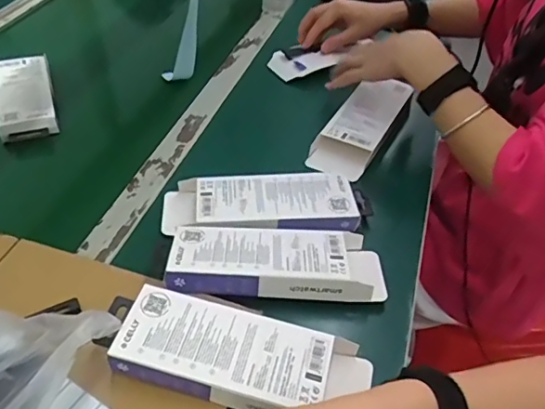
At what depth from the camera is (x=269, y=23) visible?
0.924m

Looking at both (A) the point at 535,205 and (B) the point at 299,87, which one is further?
(B) the point at 299,87

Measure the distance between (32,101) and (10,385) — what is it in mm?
448

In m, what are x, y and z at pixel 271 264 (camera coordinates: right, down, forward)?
(-0.001, 0.056, 0.480)

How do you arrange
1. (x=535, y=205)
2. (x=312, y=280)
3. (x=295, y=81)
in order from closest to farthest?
(x=312, y=280), (x=535, y=205), (x=295, y=81)

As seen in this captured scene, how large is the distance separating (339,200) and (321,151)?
10.4 centimetres

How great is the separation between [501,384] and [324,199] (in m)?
0.274

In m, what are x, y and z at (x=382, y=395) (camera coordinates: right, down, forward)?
(0.063, 0.108, 0.292)

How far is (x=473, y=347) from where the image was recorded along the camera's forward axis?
0.833 meters

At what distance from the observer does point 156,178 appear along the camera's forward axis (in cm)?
61.3

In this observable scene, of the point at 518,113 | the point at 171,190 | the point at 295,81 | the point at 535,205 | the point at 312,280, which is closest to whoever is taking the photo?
the point at 312,280

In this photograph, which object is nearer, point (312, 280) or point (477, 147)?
point (312, 280)

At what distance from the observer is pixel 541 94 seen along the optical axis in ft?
1.962

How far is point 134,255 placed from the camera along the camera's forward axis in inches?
20.55

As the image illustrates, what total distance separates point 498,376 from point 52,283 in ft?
1.329

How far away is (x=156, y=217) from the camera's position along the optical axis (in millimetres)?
564

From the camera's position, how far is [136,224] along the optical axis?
0.561 metres

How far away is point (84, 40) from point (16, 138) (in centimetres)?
58.6

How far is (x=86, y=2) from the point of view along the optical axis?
112.1cm

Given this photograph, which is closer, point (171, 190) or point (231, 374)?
point (231, 374)

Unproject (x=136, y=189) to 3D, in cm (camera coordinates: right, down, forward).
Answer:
(-16.0, -1.8, 60.2)

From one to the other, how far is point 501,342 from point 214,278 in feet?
1.851

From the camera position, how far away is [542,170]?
51.5cm
